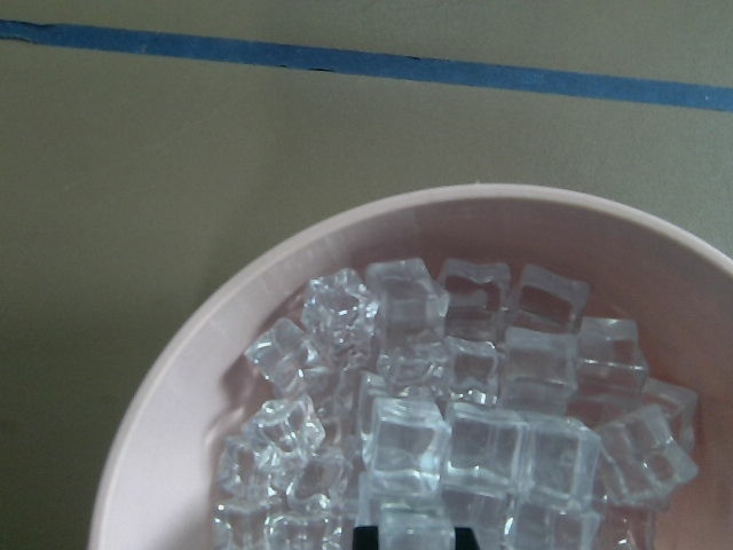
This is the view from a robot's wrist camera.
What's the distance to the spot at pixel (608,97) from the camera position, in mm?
Seen from the camera, the spot at pixel (608,97) lies at a depth of 227 millimeters.

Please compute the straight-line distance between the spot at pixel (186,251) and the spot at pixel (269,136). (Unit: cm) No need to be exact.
The straight-line distance between the spot at pixel (186,251) and the spot at pixel (269,136) is 6 centimeters.

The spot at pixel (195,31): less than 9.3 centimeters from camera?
No.

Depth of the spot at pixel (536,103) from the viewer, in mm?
The camera sees the spot at pixel (536,103) at a depth of 227 millimeters.

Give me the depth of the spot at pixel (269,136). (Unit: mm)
Seen from the camera, the spot at pixel (269,136) lies at a depth of 229 millimeters.

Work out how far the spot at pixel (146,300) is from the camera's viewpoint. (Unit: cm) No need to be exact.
The spot at pixel (146,300) appears at a camera distance of 23 centimeters.

